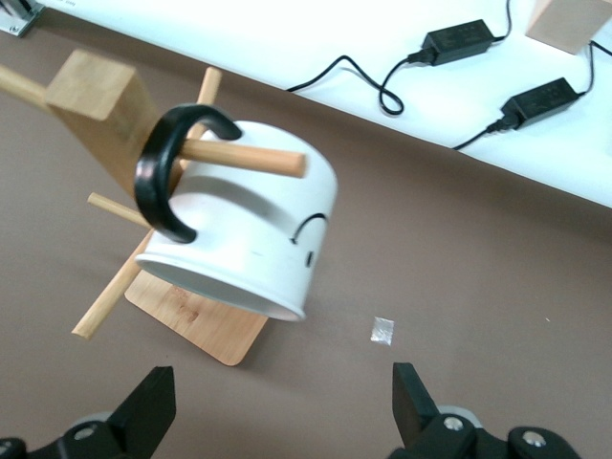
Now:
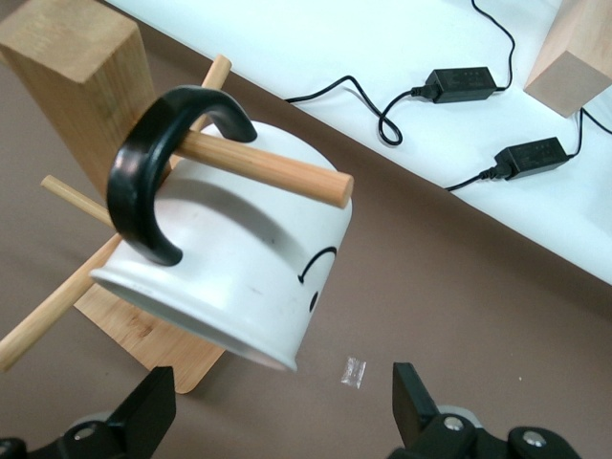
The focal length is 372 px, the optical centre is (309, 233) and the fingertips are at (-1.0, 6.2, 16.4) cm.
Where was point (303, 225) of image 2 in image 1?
[289, 198]
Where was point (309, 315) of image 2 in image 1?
[307, 270]
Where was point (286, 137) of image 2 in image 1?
[266, 130]
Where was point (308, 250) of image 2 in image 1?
[296, 217]
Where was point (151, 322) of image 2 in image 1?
[196, 308]
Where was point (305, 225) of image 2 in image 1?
[291, 198]
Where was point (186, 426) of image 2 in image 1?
[238, 395]
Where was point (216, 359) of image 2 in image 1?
[258, 331]
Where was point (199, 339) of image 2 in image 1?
[240, 318]
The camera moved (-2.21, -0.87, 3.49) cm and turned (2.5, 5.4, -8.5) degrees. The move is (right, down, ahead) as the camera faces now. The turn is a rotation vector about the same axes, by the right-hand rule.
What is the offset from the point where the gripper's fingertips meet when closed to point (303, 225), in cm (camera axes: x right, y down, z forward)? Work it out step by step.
Match in image 1: (289, 198)
Lens distortion: small
With the camera's turn undone = (289, 198) rotated by (-2.5, -5.4, 8.5) degrees = (258, 209)
Parallax in x = 258 - 303 = -45 px
Pixels from centre = 258 - 309 = -51 px
Depth = (focal length * move right - pixels from centre * move ahead) / parallax = (372 * (-2.21) - (-51) * 3.49) / (-45) = (-822.12 - (-177.99)) / (-45) = -644.13 / (-45) = 14.3 cm
Right of the camera = (x - centre x) * depth / focal length = (303 - 309) * 14.3 / 372 = -0.2 cm
Down from the camera = (y - centre y) * depth / focal length = (225 - 233) * 14.3 / 372 = -0.3 cm
Offset = (right, down, depth) - fingertips = (-0.2, -0.3, 14.3) - (-1.0, 6.2, 16.4) = (0.8, -6.5, -2.1) cm
Would the fingertips close on that exact spot? no
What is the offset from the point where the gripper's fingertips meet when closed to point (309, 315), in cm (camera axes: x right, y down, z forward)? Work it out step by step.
Match in image 1: (307, 270)
Lens distortion: small
With the camera's turn undone = (307, 270) rotated by (-2.5, -5.4, 8.5) degrees = (265, 283)
Parallax in x = 265 - 309 = -44 px
Pixels from centre = 265 - 309 = -44 px
Depth = (focal length * move right - pixels from centre * move ahead) / parallax = (372 * (-2.21) - (-44) * 3.49) / (-44) = (-822.12 - (-153.56)) / (-44) = -668.56 / (-44) = 15.2 cm
Right of the camera = (x - centre x) * depth / focal length = (309 - 309) * 15.2 / 372 = 0.0 cm
Down from the camera = (y - centre y) * depth / focal length = (315 - 233) * 15.2 / 372 = 3.4 cm
Offset = (right, down, depth) - fingertips = (0.0, 3.4, 15.2) - (-1.0, 6.2, 16.4) = (1.0, -2.8, -1.2) cm
Would the fingertips close on that exact spot? no
